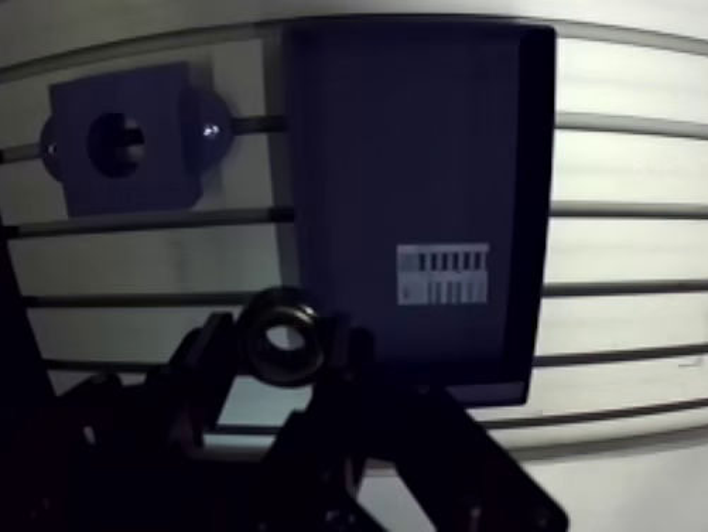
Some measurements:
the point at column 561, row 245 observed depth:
29.4 centimetres
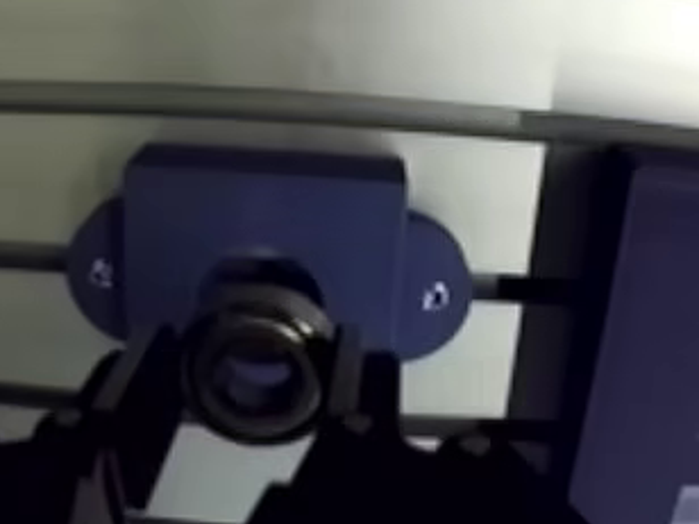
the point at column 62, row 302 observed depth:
26.3 centimetres
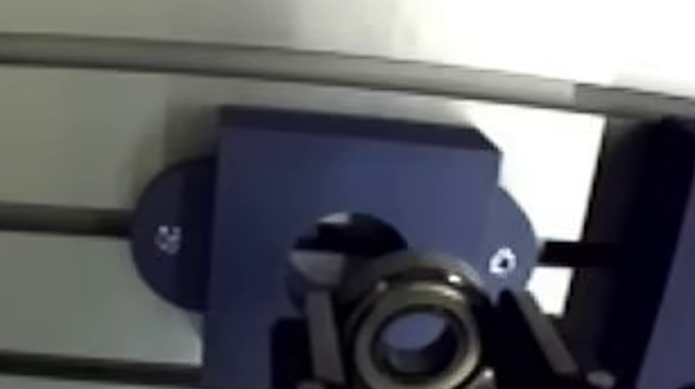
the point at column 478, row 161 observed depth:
22.8 centimetres
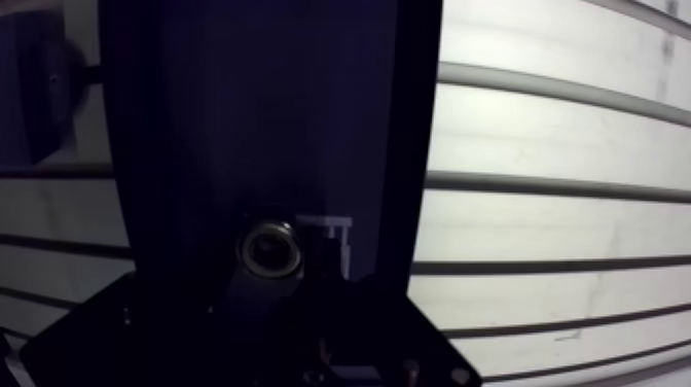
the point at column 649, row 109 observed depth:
16.4 centimetres
